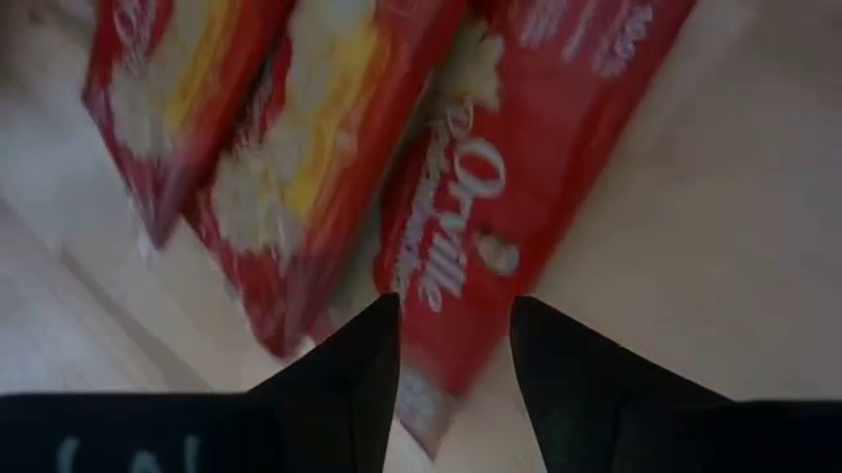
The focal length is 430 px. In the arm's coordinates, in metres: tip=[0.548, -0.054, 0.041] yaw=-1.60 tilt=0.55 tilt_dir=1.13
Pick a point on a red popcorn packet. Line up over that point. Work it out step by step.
Red popcorn packet: pixel (554, 63)
Spot straight below the gripper: (480, 303)
Gap right in the image ≈ 0.018 m
Gap up in the image ≈ 0.062 m
Image right, in the arm's axes = (cos(yaw), sin(yaw)) = (cos(-1.60), sin(-1.60)) = (-0.029, -1.000)
Image up, in the arm's axes = (-sin(yaw), cos(yaw)) = (1.000, -0.029)
Move = gap right × image right + gap up × image up = 0.018 × (-0.029, -1.000) + 0.062 × (1.000, -0.029) = (0.061, -0.020) m
Target = tip + move = (0.548, -0.054) + (0.061, -0.020) = (0.609, -0.074) m
Distance to move = √(0.061² + (-0.020)²) = 0.064 m
Lined up before the move (within 0.02 m)? 0.064 ≥ 0.02, so no
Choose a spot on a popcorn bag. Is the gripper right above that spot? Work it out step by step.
Popcorn bag: pixel (276, 216)
Spot straight below the gripper: (480, 303)
Gap right in the image ≈ -0.070 m
Gap up in the image ≈ 0.023 m
Image right, in the arm's axes = (cos(yaw), sin(yaw)) = (cos(-1.60), sin(-1.60)) = (-0.029, -1.000)
Image up, in the arm's axes = (-sin(yaw), cos(yaw)) = (1.000, -0.029)
Move = gap right × image right + gap up × image up = -0.070 × (-0.029, -1.000) + 0.023 × (1.000, -0.029) = (0.025, 0.069) m
Target = tip + move = (0.548, -0.054) + (0.025, 0.069) = (0.573, 0.015) m
Distance to move = √(0.025² + 0.069²) = 0.073 m
Lined up (within 0.02 m)? 0.073 ≥ 0.02, so no
